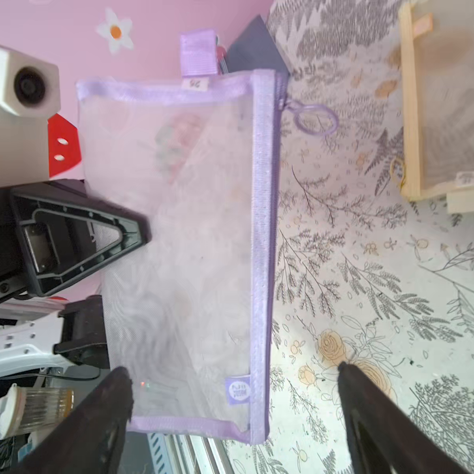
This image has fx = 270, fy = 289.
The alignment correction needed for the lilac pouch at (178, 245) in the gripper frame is 0.03 m left and 0.02 m up.
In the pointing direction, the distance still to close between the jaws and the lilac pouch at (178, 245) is 0.06 m.
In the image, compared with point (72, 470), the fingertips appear higher.
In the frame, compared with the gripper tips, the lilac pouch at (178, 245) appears higher.
